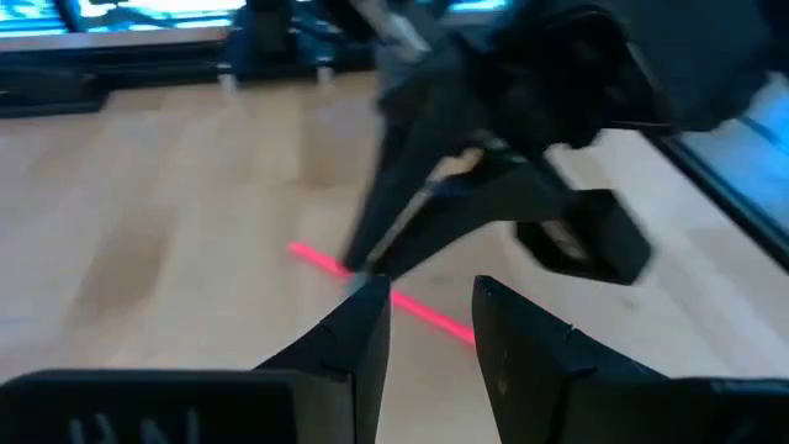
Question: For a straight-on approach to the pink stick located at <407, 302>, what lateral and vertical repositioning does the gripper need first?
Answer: 5 millimetres to the left, 76 millimetres down

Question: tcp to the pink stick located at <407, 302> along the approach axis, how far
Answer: 124 millimetres

